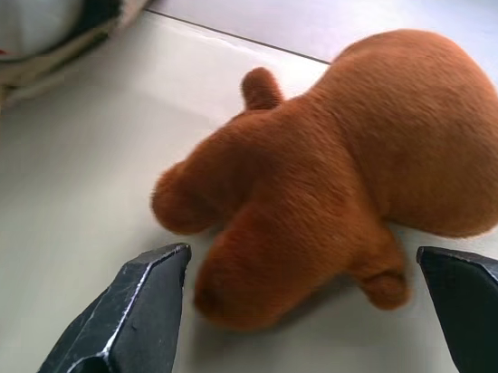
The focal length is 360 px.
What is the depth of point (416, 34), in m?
0.097
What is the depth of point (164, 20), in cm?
19.4
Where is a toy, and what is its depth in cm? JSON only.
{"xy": [353, 171], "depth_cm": 9.1}
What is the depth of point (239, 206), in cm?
10.0
